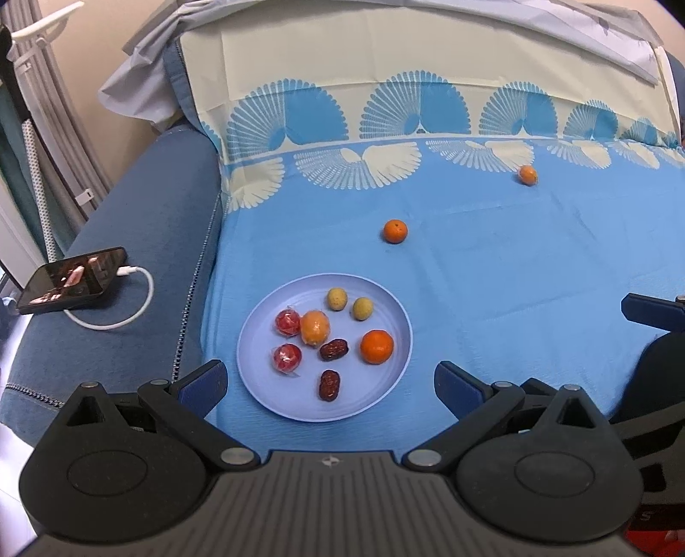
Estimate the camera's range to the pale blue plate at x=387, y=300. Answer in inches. Depth: 15.3 in.
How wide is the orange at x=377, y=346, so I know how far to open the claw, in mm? About 37 mm.
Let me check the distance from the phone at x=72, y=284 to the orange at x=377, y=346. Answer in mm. About 345 mm apart.
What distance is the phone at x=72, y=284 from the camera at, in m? The camera is 0.258 m from the phone at x=72, y=284.
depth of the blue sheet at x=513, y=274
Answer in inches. The blue sheet at x=513, y=274 sits about 16.0 in away.
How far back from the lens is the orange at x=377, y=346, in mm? About 339 mm.
